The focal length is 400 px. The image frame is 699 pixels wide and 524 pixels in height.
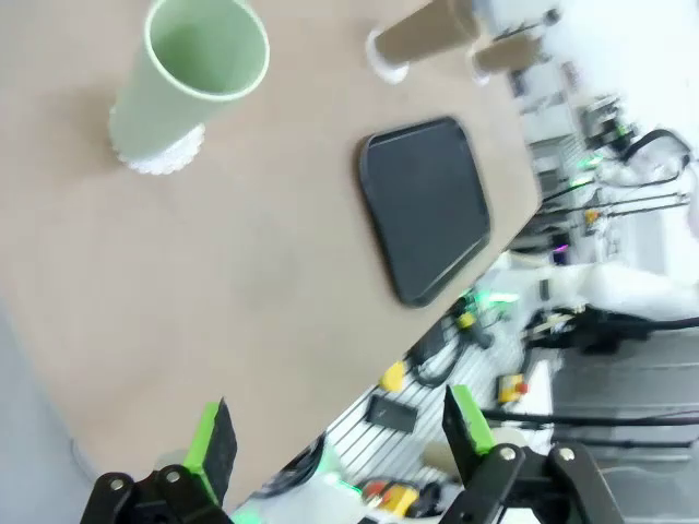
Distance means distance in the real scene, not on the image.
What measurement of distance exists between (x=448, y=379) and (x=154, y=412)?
75.2cm

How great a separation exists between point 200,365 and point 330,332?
16.9 centimetres

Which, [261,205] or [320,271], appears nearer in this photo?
[261,205]

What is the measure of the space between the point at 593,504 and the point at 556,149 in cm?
260.5

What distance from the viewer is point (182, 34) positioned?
240 mm

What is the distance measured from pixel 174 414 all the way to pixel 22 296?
0.564ft

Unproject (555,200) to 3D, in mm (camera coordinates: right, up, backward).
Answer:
(1299, 429, -2153)

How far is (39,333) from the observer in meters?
0.25

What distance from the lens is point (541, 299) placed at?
953 mm

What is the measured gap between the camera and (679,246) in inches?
82.26

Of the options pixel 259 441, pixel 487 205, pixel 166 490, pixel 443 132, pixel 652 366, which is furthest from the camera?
pixel 652 366

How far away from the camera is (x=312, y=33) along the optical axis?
18.59 inches

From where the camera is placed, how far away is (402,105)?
600mm

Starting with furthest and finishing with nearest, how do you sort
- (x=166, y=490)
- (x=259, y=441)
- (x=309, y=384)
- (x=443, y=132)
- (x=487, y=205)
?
(x=487, y=205) > (x=443, y=132) > (x=309, y=384) > (x=259, y=441) > (x=166, y=490)

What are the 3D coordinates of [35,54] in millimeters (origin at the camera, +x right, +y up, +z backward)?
(-276, 195, -239)

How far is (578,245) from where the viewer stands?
2159mm

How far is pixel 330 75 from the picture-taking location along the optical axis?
49.1 cm

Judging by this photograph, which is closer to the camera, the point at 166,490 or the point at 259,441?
the point at 166,490

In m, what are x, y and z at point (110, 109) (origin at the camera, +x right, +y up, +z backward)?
(-0.210, 0.146, -0.297)

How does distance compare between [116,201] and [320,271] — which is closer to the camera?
[116,201]

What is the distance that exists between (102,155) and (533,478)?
1.209 feet

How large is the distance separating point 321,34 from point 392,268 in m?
0.34

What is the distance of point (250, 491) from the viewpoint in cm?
37.3
